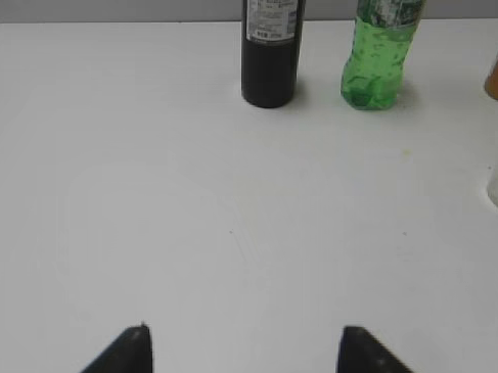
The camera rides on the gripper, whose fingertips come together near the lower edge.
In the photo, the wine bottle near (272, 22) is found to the right of the gripper.
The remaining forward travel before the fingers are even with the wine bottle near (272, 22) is 39.9 cm.
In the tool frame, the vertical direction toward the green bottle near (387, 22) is up.
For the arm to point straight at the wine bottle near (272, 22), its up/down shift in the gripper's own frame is 8.2 cm up.
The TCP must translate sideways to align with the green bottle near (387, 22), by 13.5 cm to the right.
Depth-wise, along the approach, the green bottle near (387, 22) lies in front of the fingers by 39.9 cm.
